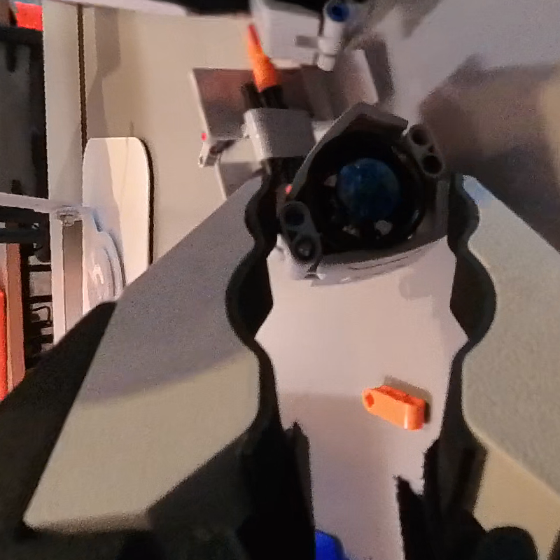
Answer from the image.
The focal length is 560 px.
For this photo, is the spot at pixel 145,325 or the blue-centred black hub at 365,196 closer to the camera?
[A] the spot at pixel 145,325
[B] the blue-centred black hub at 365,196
A
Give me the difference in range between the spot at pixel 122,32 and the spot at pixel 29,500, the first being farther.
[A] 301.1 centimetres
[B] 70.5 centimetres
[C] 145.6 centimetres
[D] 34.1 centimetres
D
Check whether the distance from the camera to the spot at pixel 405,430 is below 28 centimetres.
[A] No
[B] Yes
B
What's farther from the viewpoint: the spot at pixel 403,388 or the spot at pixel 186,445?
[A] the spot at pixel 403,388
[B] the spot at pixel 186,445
A
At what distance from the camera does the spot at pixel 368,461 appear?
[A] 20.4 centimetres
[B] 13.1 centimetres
A
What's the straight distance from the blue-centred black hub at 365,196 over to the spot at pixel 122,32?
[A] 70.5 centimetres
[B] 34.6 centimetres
B
